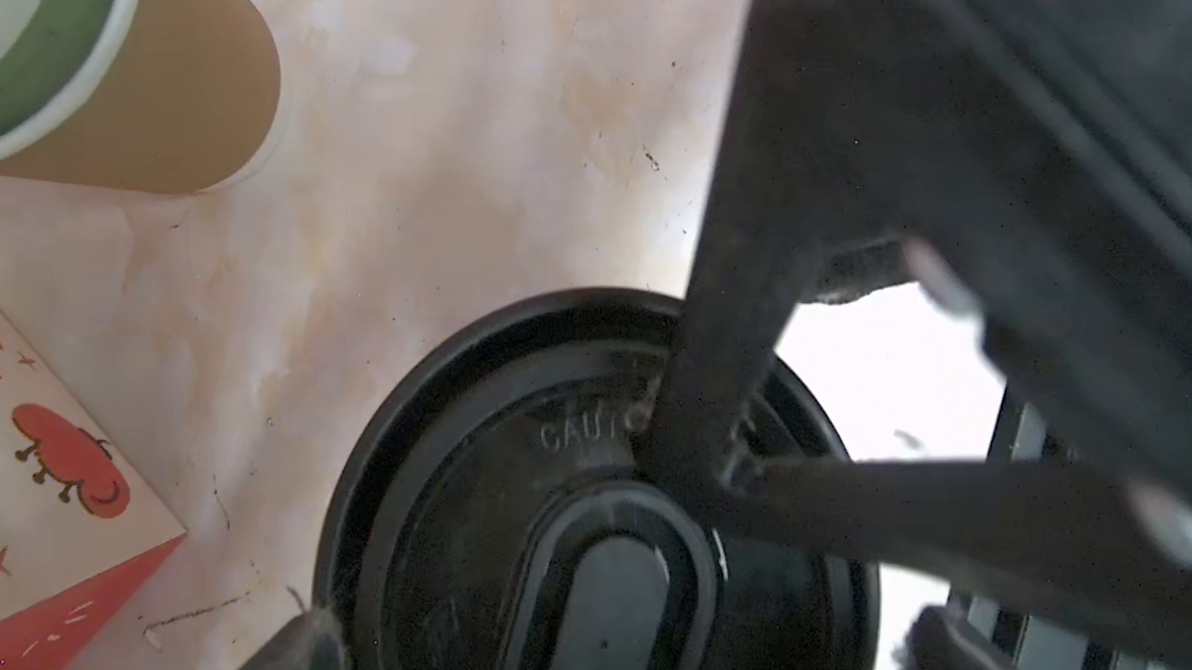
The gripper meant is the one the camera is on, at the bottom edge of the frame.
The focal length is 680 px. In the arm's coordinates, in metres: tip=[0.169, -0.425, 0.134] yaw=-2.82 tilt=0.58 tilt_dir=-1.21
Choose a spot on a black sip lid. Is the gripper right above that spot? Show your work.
Black sip lid: at (475, 530)
Where the gripper would land: (611, 648)
Error right in the picture ≈ -0.022 m
Error up in the picture ≈ 0.013 m
Picture right, in the arm's axes = (cos(yaw), sin(yaw)) = (cos(-2.82), sin(-2.82)) = (-0.949, -0.316)
Picture up, in the arm's axes = (-sin(yaw), cos(yaw)) = (0.316, -0.949)
Move = error right × picture right + error up × picture up = -0.022 × (-0.949, -0.316) + 0.013 × (0.316, -0.949) = (0.025, -0.005) m
New position = tip + move = (0.169, -0.425) + (0.025, -0.005) = (0.194, -0.430) m
Length of the move = √(0.025² + (-0.005)²) = 0.025 m
Lined up (within 0.02 m)? 0.025 ≥ 0.02, so no
